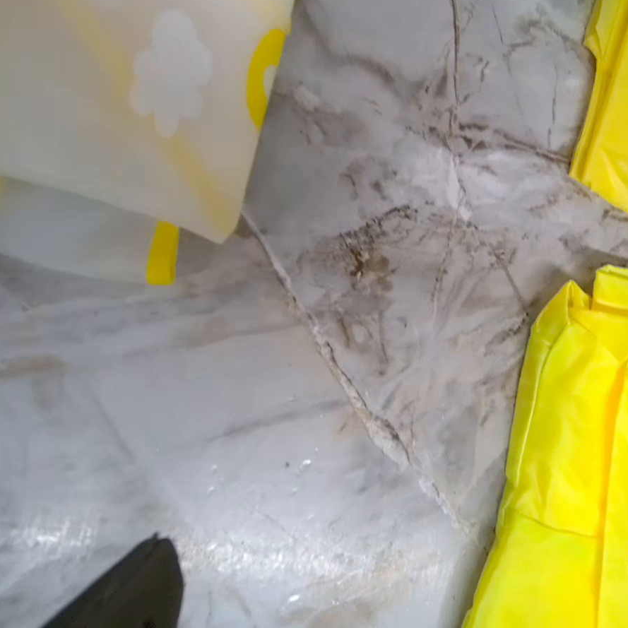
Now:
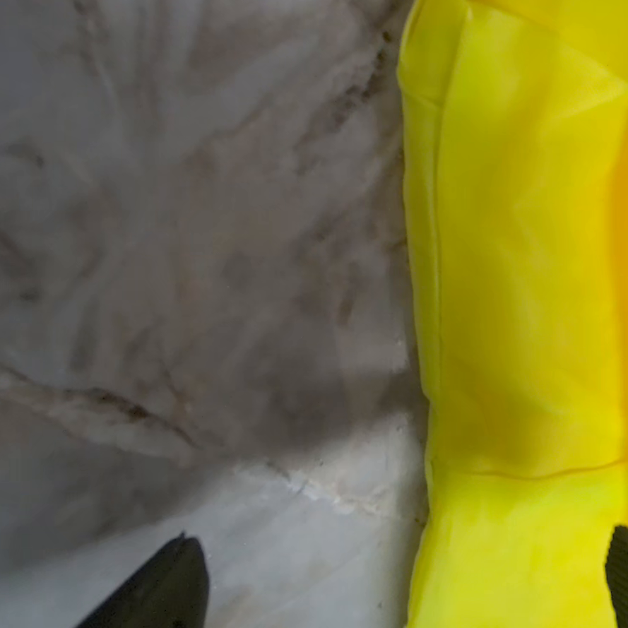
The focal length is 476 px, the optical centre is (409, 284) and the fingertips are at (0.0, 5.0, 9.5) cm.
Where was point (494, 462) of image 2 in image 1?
[536, 513]
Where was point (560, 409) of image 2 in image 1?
[572, 495]
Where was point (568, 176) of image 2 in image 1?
[592, 387]
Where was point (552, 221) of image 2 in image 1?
[584, 403]
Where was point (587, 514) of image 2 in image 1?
[574, 561]
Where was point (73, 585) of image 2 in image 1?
[340, 512]
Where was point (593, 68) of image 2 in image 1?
[606, 352]
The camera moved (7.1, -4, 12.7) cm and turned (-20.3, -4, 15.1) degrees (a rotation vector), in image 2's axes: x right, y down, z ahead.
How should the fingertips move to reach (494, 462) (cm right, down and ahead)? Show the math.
In image 1: (536, 513)
Lens distortion: small, but non-square pixels can throw off triangulation
Depth by eye ≈ 10.5 cm
Right of the camera ≈ 1.9 cm
Down from the camera ≈ 3.7 cm
From the fingertips = (right, down, depth) - fingertips = (1.9, 3.7, 10.5) - (0.0, 5.0, 9.5) = (1.9, -1.3, 1.0) cm
Would the fingertips close on that exact spot? maybe
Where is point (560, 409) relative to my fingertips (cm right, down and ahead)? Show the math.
In image 1: (572, 495)
Lens distortion: small, but non-square pixels can throw off triangulation
Depth by eye ≈ 10.0 cm
Right of the camera = (x - centre x) · depth / focal length = (560 - 409) · 10.0 / 476 = 3.2 cm
Down from the camera = (y - centre y) · depth / focal length = (409 - 284) · 10.0 / 476 = 2.6 cm
From the fingertips = (right, down, depth) - fingertips = (3.2, 2.6, 10.0) - (0.0, 5.0, 9.5) = (3.2, -2.4, 0.5) cm
Would the fingertips close on that exact spot? no
